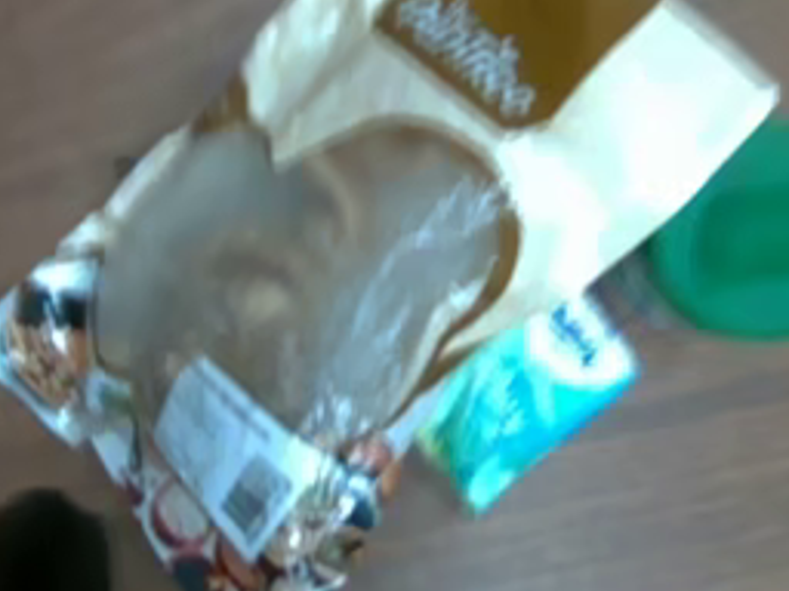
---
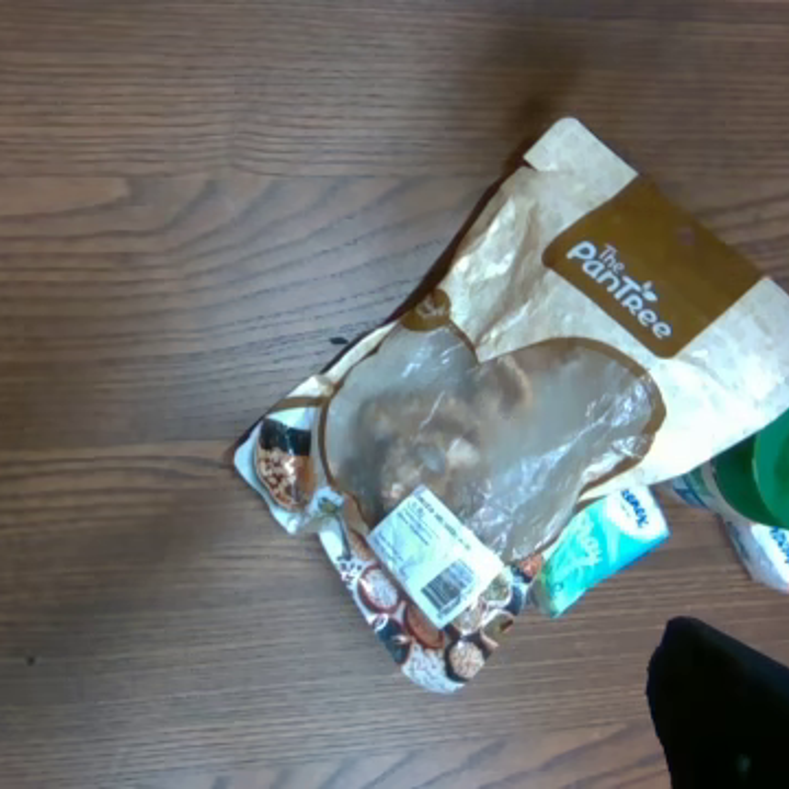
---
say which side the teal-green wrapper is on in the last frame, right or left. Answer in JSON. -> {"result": "right"}
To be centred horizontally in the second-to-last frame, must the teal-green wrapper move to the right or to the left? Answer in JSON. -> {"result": "left"}
